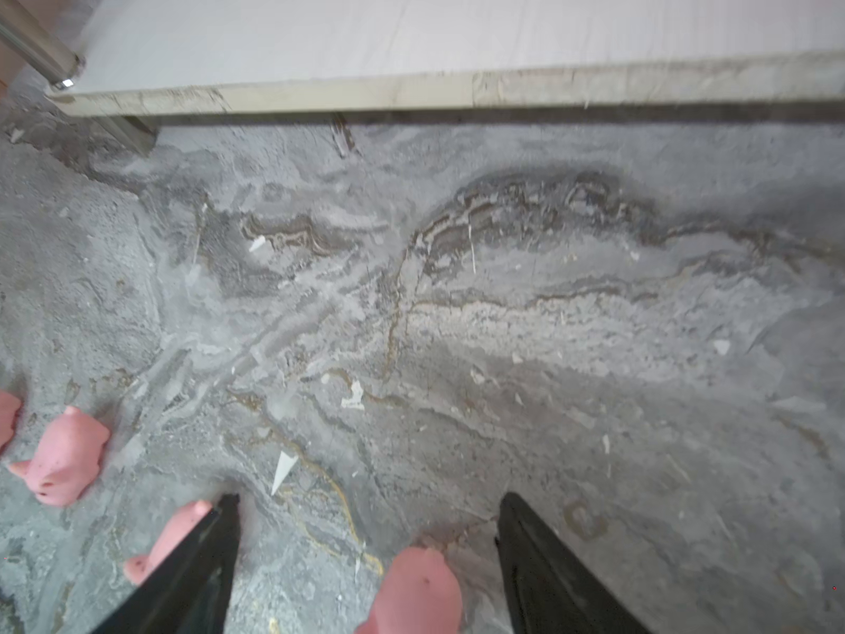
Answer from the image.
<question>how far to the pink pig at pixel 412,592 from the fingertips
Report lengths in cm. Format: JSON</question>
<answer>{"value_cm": 5.6}</answer>
